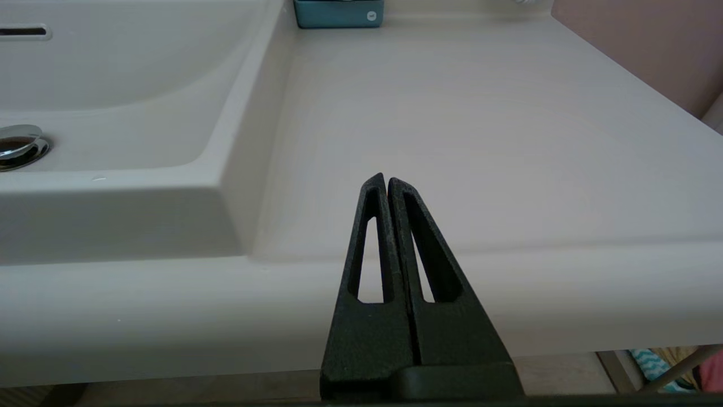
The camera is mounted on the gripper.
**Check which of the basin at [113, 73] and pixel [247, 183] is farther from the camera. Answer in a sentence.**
Given the basin at [113, 73] and pixel [247, 183], the farther one from the lens is the basin at [113, 73].

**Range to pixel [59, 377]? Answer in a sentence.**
Measured from the camera, pixel [59, 377] is 19.7 centimetres away.

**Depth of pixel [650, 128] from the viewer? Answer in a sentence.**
From where the picture was taken, pixel [650, 128] is about 30.5 centimetres away.

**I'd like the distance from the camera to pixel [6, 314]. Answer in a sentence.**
Pixel [6, 314] is at a depth of 17.9 centimetres.

